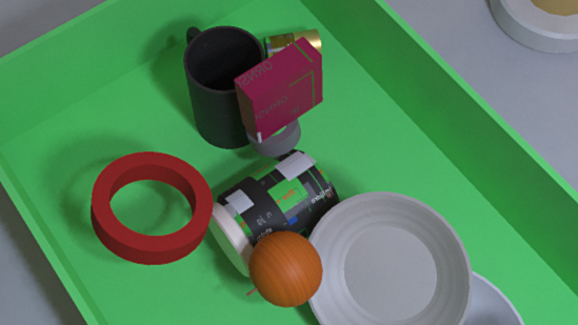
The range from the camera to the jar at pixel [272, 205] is 0.63 m.
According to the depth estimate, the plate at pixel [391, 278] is 0.62 m from the camera.
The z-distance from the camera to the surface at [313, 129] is 0.77 m.
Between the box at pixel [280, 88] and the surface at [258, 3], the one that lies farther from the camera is the surface at [258, 3].
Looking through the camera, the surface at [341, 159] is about 0.75 m away.
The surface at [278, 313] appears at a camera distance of 0.67 m.
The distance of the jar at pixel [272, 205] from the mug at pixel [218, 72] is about 0.19 m.
